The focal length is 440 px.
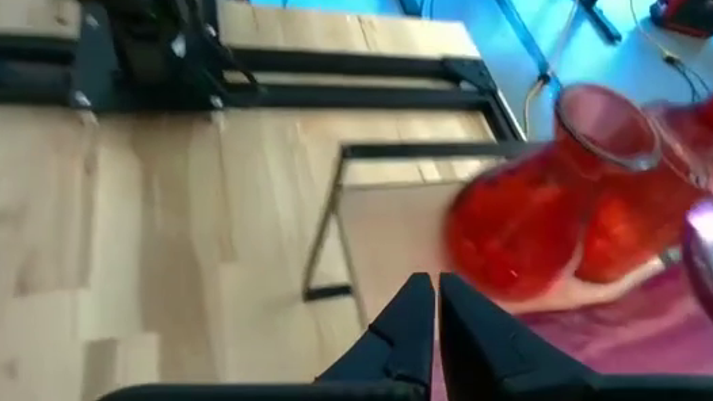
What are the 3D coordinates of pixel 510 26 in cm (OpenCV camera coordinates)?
(86.0, -96.9, 240.7)

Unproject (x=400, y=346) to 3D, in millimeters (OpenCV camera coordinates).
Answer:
(7, 22, 66)

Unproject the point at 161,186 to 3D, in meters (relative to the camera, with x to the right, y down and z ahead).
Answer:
(-0.163, -0.012, 0.387)

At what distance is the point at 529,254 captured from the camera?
0.603ft

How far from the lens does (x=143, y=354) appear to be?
30.6 cm

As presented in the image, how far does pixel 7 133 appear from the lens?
387mm

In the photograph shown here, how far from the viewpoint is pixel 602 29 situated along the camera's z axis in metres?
2.621

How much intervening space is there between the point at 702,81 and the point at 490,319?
3.298 m

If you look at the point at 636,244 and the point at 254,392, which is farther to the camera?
the point at 636,244

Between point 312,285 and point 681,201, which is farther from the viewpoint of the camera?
point 312,285

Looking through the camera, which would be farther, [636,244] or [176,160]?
[176,160]

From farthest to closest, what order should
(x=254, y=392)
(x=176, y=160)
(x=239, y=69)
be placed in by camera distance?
(x=239, y=69)
(x=176, y=160)
(x=254, y=392)

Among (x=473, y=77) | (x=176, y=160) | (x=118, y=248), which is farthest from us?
(x=473, y=77)

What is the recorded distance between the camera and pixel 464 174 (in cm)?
46.7

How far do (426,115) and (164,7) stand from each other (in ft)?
0.925

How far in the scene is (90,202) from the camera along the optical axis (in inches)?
14.35

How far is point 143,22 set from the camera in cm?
37.1

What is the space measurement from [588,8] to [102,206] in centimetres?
317.7

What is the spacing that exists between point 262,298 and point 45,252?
0.157m

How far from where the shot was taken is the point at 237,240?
0.371m

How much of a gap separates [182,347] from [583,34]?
9.395 ft

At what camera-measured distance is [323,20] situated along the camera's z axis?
22.61 inches

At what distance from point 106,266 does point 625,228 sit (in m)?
0.342
